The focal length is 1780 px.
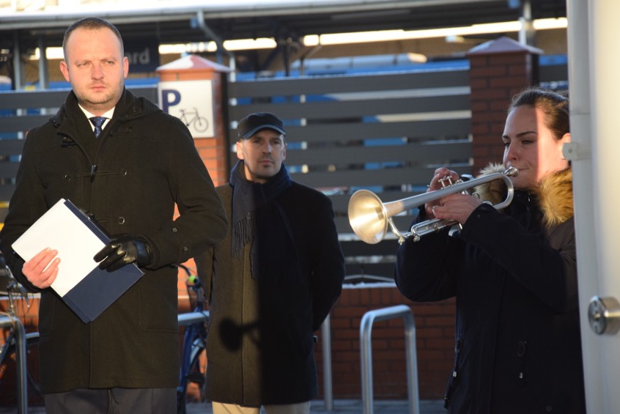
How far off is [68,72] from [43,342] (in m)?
0.95

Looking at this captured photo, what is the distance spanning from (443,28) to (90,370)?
17.9m

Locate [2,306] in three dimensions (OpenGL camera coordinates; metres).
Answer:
(-2.68, -0.87, -15.52)

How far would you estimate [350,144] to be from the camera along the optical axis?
1616 cm

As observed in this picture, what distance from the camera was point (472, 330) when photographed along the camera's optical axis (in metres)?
5.74

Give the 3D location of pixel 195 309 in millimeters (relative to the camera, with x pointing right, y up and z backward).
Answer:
(-880, -787, -13635)

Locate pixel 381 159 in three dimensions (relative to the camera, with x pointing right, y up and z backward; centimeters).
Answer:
(64, 42, -1585)

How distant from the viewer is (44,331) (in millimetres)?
5792

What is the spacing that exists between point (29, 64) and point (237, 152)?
578 inches

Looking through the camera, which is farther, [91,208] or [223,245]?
[223,245]

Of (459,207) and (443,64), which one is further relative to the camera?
(443,64)

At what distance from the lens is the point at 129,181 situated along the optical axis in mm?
5806

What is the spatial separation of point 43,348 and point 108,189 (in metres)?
0.56

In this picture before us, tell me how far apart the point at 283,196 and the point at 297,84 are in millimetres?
6769

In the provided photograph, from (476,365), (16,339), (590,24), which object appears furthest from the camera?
(16,339)

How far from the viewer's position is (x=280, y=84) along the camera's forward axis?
16.0m

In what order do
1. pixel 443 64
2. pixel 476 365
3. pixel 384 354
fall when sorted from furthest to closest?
pixel 443 64
pixel 384 354
pixel 476 365

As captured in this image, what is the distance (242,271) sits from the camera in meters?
8.85

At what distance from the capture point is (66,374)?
5638mm

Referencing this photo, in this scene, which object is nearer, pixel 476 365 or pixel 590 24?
pixel 590 24

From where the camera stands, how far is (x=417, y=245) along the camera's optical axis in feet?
20.1

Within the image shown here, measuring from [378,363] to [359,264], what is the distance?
4.64ft

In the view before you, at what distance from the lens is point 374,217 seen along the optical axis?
6342 mm
